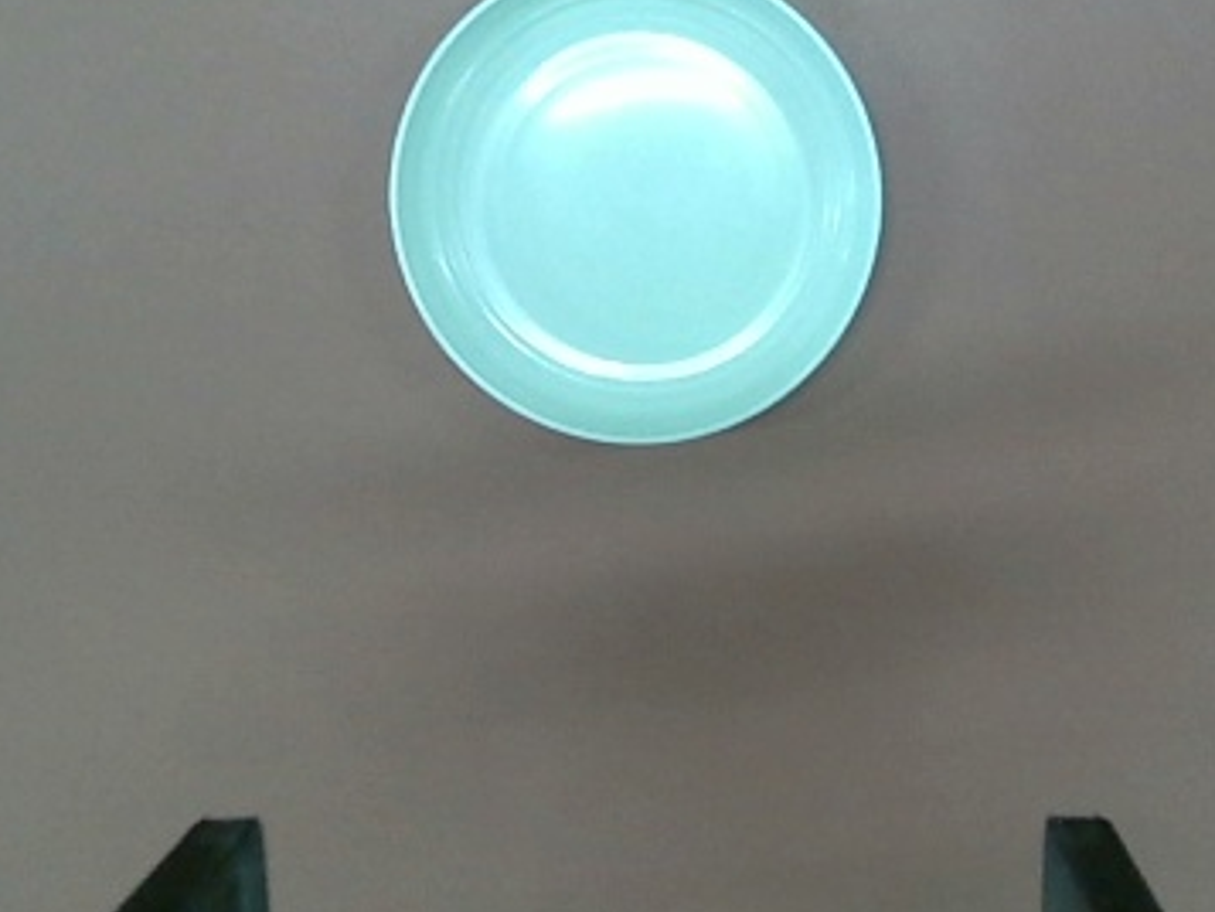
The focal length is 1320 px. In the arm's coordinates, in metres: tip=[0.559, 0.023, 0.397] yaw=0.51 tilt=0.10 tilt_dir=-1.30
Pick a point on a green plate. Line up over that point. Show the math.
Green plate: at (638, 178)
Going straight down, the gripper lands at: (739, 323)
Error right in the image ≈ -0.041 m
Error up in the image ≈ 0.061 m
Image right, in the arm's axes = (cos(yaw), sin(yaw)) = (cos(0.51), sin(0.51)) = (0.873, 0.488)
Image up, in the arm's axes = (-sin(yaw), cos(yaw)) = (-0.488, 0.873)
Move = error right * image right + error up * image up = -0.041 * (0.873, 0.488) + 0.061 * (-0.488, 0.873) = (-0.066, 0.033) m
New position = tip + move = (0.559, 0.023) + (-0.066, 0.033) = (0.493, 0.056) m
Distance to move = sqrt((-0.066)^2 + 0.033^2) = 0.074 m
Lined up already (within 0.02 m)? 0.074 >= 0.02, so no
